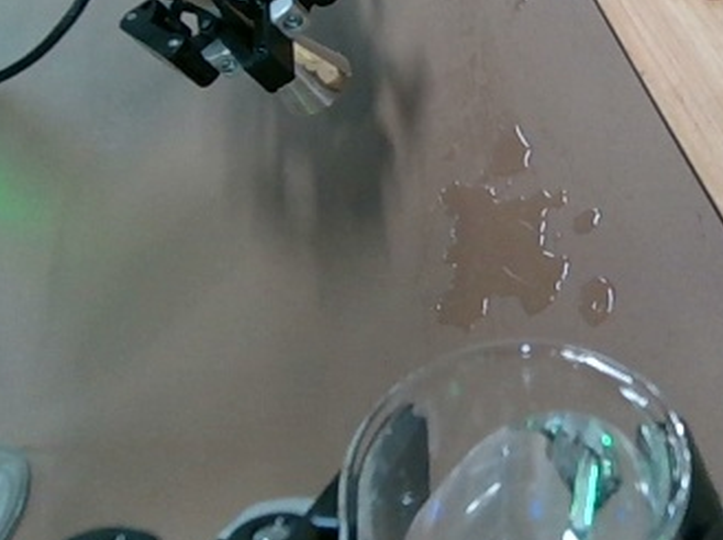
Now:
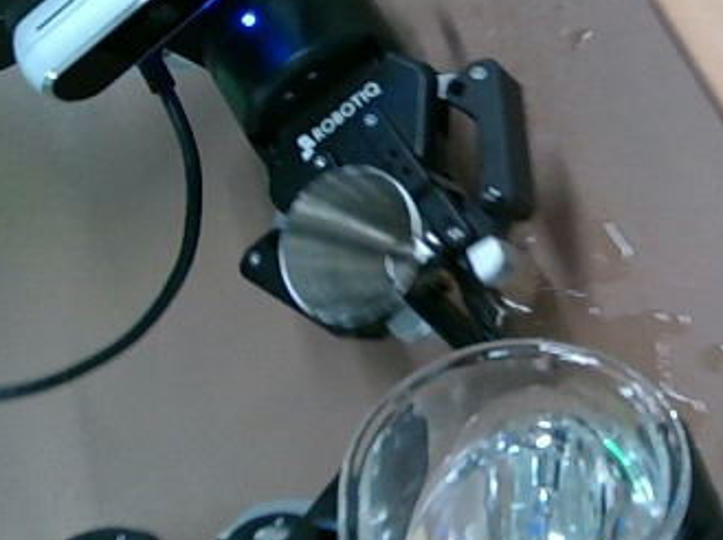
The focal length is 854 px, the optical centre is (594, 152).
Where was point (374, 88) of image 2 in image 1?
moved
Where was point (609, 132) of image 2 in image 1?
[531, 65]
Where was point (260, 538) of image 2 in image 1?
on the gripper
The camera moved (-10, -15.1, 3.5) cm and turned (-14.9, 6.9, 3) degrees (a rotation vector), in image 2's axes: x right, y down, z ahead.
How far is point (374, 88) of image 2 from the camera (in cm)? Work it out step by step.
Same point in image 1: it moved, so can't triangulate
Depth: about 31.9 cm
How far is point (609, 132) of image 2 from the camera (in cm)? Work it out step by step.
Same point in image 1: (531, 65)
Lens distortion: small
Corrected for the turn = (531, 65) rotated by (14.9, -6.9, -3) degrees = (407, -168)
Shift in y = -168 - 132 = -300 px
Pixels from centre = -168 - 152 = -320 px
Depth = (focal length * move down - pixels from centre * move ahead) / shift = (854 * (-15.1) - (-320) * 3.5) / (-300) = (-12895.4 - (-1120)) / (-300) = -11775.4 / (-300) = 39.3 cm
